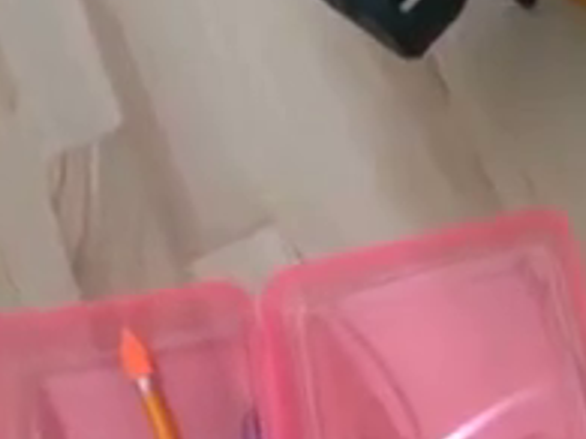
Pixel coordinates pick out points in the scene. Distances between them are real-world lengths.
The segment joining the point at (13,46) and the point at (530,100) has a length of 10.0 inches.
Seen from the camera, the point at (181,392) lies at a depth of 16.1 inches.
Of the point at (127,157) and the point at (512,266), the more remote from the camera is the point at (127,157).
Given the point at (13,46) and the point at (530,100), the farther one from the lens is the point at (13,46).
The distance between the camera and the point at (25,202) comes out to 18.2 inches.
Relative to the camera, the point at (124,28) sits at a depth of 19.2 inches.
